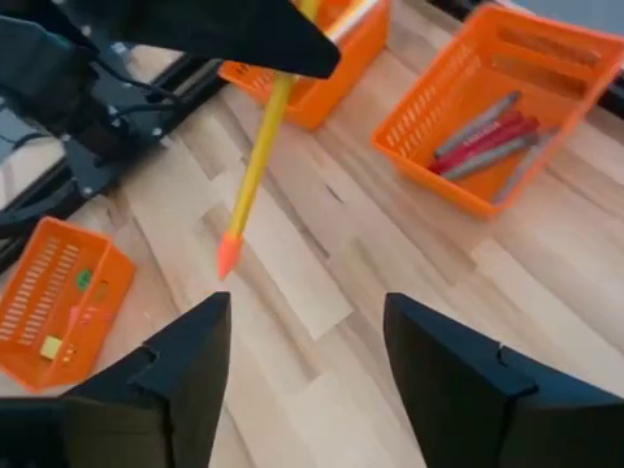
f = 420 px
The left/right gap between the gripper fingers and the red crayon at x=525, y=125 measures 19 centimeters to the right.
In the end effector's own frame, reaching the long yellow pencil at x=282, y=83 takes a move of 1 centimeter to the left, 5 centimeters up and 8 centimeters forward.
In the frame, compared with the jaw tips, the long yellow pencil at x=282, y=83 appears higher.
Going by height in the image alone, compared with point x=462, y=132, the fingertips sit lower.
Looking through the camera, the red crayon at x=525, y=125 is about 34 centimeters away.
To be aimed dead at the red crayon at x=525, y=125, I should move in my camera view up.
